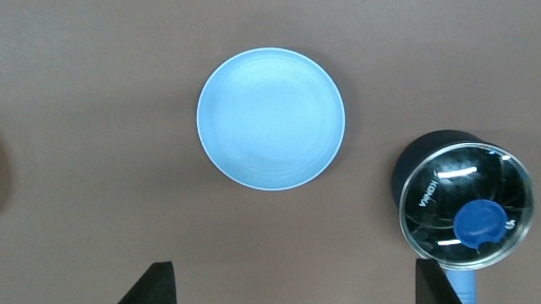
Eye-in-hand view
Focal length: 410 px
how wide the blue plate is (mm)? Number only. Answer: 199
